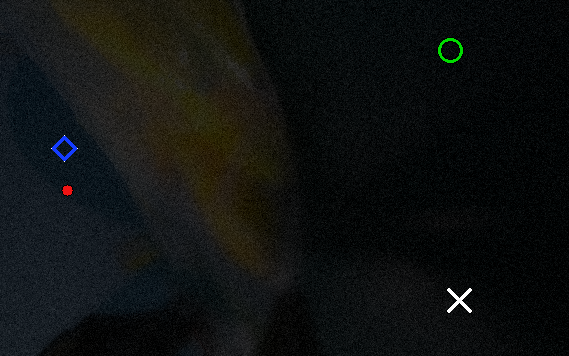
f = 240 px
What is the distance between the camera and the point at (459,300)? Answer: About 9cm
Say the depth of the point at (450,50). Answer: About 7cm
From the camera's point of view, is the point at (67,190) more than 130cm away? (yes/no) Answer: No
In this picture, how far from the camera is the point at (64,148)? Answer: About 68cm
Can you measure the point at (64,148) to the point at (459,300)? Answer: About 91cm
